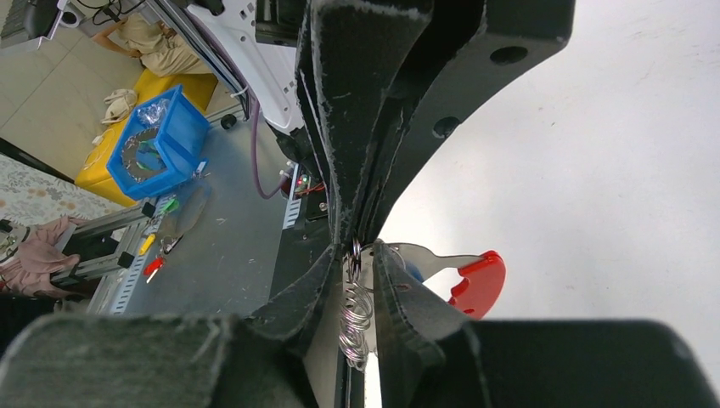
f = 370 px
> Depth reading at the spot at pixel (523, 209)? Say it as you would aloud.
Forty-four centimetres
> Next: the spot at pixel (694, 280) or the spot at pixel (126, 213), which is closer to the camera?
The spot at pixel (694, 280)
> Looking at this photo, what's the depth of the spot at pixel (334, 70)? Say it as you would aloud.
Eight centimetres
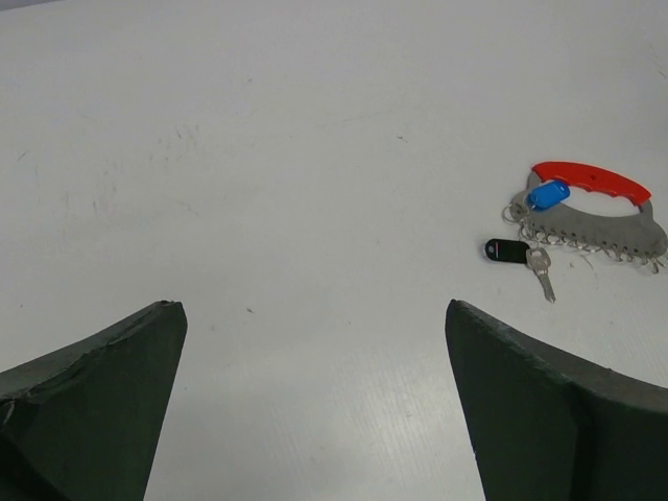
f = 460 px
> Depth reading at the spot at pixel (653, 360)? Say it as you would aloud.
Thirty-nine centimetres
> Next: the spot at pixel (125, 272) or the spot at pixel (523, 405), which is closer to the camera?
The spot at pixel (523, 405)
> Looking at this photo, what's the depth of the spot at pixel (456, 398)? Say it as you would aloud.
Thirty-eight centimetres
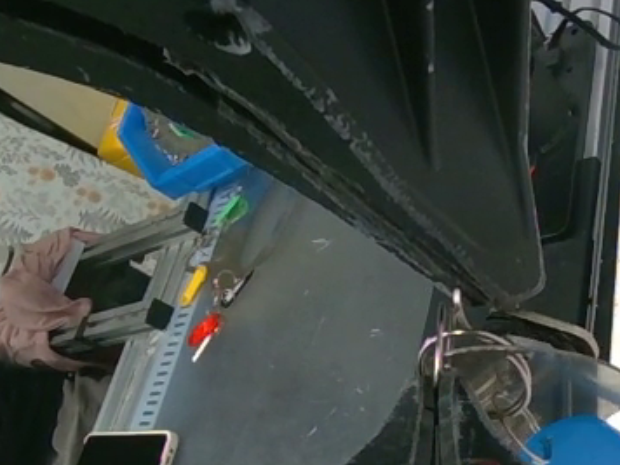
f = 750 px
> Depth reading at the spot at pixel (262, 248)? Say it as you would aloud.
Seventy-eight centimetres
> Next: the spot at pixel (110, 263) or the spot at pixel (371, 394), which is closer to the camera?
The spot at pixel (371, 394)
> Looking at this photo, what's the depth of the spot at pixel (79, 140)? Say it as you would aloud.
Two hundred eighty-one centimetres
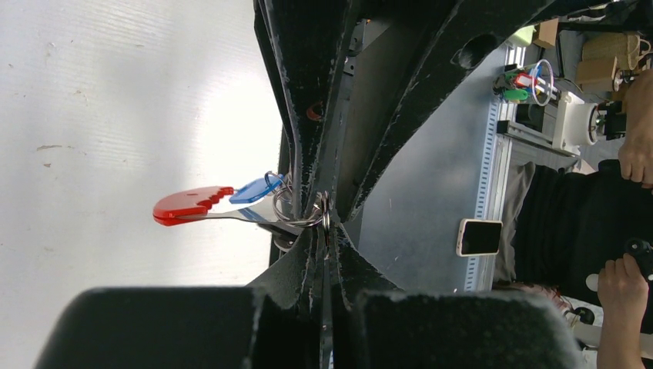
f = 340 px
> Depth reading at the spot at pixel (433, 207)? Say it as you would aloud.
Sixty-four centimetres
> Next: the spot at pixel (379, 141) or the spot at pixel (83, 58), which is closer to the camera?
The spot at pixel (379, 141)
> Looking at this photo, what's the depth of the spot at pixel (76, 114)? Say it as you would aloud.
Thirty-one centimetres
